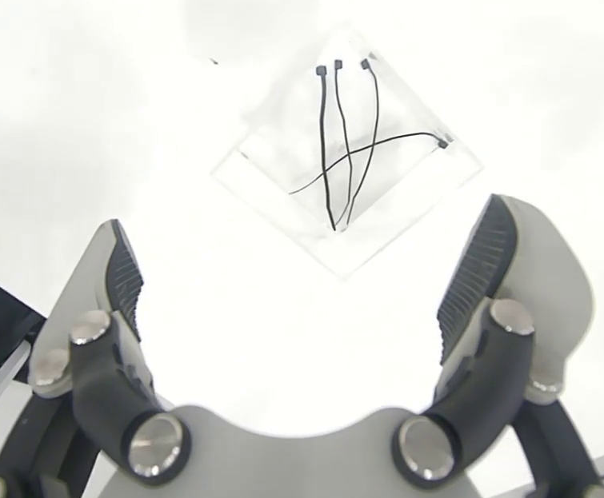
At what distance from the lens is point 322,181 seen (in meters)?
0.21

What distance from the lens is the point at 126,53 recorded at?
0.17 m

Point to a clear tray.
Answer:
(414,225)

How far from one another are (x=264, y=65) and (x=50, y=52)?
116 millimetres

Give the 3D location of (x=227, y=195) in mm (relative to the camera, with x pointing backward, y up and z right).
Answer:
(-219, 35, -47)

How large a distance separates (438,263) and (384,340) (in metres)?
0.08

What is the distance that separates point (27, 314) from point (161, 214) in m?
0.57

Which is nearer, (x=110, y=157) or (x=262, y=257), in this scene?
(x=110, y=157)

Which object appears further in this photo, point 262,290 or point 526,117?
point 262,290

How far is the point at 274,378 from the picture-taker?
31.1 cm

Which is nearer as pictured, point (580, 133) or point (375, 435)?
point (375, 435)

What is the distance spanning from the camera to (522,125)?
188 mm

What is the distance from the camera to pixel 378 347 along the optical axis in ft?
0.94

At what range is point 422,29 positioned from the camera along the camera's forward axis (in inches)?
6.41

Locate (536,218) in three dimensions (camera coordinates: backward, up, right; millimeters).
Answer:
(-92, 9, 60)

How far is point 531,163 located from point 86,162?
0.26 metres

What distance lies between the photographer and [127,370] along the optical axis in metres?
0.08

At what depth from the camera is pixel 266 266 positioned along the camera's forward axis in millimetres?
249
